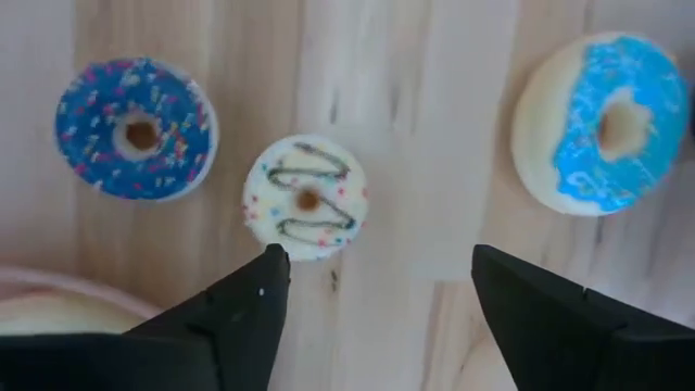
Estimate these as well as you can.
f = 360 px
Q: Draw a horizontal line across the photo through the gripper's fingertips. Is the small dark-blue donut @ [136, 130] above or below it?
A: Above
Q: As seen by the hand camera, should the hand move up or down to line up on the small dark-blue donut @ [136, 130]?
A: Up
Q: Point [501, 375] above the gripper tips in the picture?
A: No
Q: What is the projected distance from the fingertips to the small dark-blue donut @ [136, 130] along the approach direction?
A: 0.9 inches
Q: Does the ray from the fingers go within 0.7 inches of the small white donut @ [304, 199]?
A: No
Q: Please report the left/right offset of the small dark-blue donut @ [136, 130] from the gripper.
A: Left 3.2 inches
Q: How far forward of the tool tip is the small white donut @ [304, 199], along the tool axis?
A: 1.2 inches
